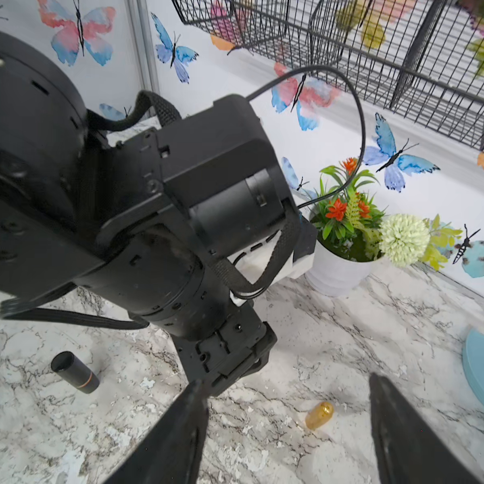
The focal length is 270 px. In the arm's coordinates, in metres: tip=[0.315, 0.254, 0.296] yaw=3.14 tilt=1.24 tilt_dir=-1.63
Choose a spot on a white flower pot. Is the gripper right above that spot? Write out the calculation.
White flower pot: pixel (334, 274)
Going straight down, the gripper lands at: (238, 480)
Offset right in the picture: about 0.109 m
Offset up in the picture: about 0.210 m
Picture right, in the arm's axes = (cos(yaw), sin(yaw)) = (cos(3.14), sin(3.14)) = (-1.000, 0.002)
Picture up, in the arm's axes = (-sin(yaw), cos(yaw)) = (-0.002, -1.000)
Move = offset right * picture right + offset up * picture up = 0.109 * (-1.000, 0.002) + 0.210 * (-0.002, -1.000) = (-0.109, -0.210) m
New position = tip + move = (0.315, 0.254) + (-0.109, -0.210) = (0.206, 0.044) m
Distance to move = sqrt((-0.109)^2 + (-0.210)^2) = 0.237 m
Lined up (within 0.02 m)? 0.237 >= 0.02, so no
